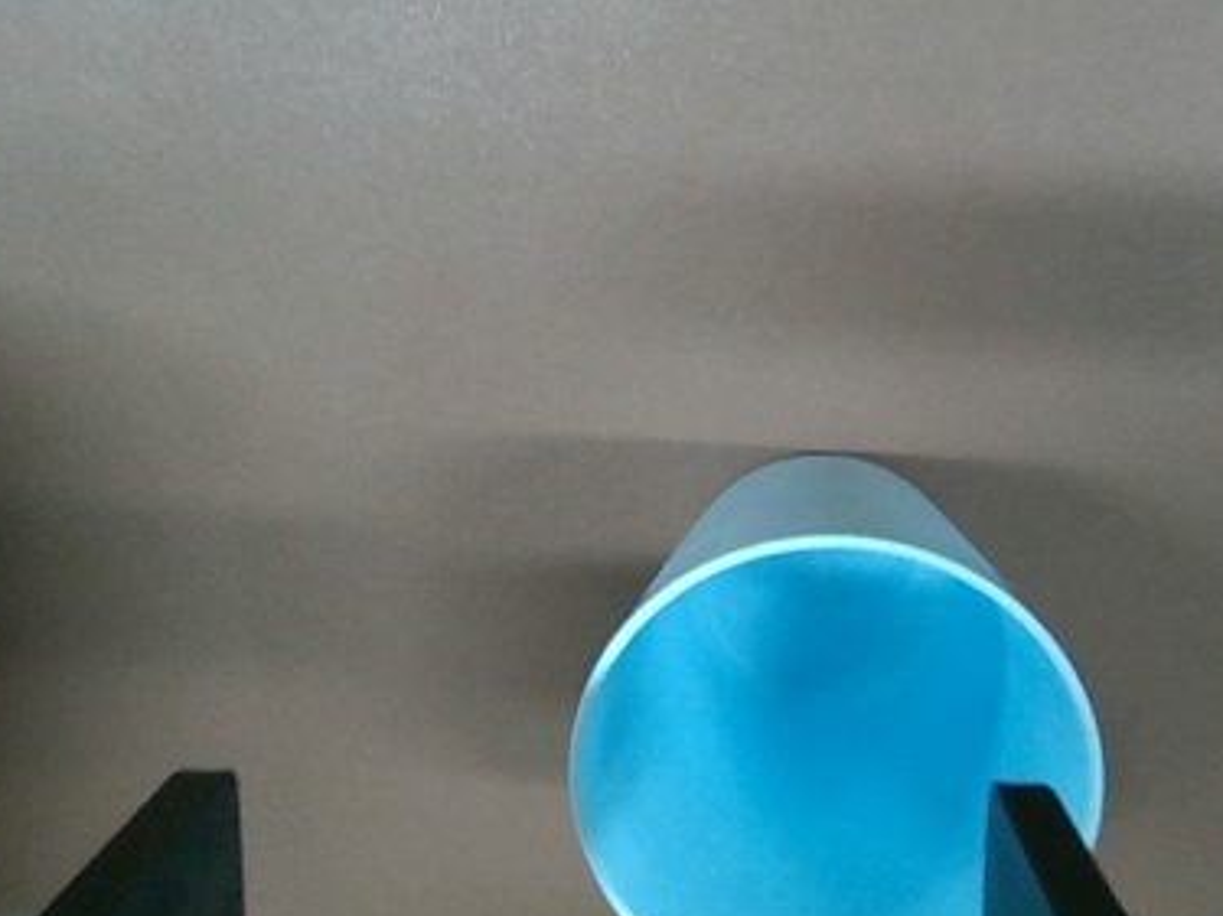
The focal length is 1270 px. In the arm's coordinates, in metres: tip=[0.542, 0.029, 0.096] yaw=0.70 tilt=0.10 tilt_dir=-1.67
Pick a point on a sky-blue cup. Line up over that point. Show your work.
Sky-blue cup: pixel (803, 715)
Where the gripper would land: (661, 672)
Offset right in the picture ≈ 0.025 m
Offset up in the picture ≈ -0.023 m
Picture right, in the arm's axes = (cos(yaw), sin(yaw)) = (cos(0.70), sin(0.70)) = (0.765, 0.644)
Picture up, in the arm's axes = (-sin(yaw), cos(yaw)) = (-0.644, 0.765)
Move = offset right × picture right + offset up × picture up = 0.025 × (0.765, 0.644) + (-0.023) × (-0.644, 0.765) = (0.034, -0.001) m
Goal = tip + move = (0.542, 0.029) + (0.034, -0.001) = (0.576, 0.028) m
Length of the move = √(0.034² + (-0.001)²) = 0.034 m
Already lined up (within 0.02 m)? 0.034 ≥ 0.02, so no
